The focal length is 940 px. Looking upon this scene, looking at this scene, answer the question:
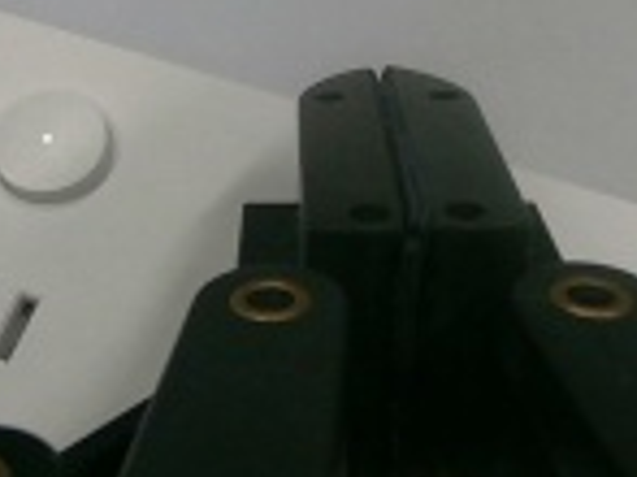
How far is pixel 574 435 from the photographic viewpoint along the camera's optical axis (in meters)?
0.066

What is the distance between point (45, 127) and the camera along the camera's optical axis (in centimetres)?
11.5

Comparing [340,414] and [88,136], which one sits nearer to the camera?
[340,414]

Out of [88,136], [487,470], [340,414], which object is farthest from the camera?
[88,136]

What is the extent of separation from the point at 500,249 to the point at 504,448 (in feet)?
0.056

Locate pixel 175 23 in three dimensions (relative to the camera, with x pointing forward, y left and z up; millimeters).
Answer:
(162, 25, 37)

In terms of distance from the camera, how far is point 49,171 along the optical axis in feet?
0.368

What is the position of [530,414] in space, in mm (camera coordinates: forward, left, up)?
(74, -17, -14)

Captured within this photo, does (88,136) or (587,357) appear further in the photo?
(88,136)

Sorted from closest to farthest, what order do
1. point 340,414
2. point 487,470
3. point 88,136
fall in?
point 340,414
point 487,470
point 88,136

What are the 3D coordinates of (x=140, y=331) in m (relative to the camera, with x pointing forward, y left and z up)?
(0.106, 0.020, -0.010)

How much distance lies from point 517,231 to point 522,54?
0.278 ft

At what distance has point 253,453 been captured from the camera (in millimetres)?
61

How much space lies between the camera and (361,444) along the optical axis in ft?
0.284

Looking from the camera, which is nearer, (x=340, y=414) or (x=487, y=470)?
(x=340, y=414)

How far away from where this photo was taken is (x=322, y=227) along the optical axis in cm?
8.4

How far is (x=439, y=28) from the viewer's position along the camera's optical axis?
0.533 feet

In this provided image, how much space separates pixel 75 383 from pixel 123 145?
0.030 m

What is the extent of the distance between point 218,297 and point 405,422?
22 mm

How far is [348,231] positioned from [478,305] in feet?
0.044

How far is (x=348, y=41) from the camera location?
16.1cm

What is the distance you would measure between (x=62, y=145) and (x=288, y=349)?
0.182ft

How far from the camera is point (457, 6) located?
16.4 cm
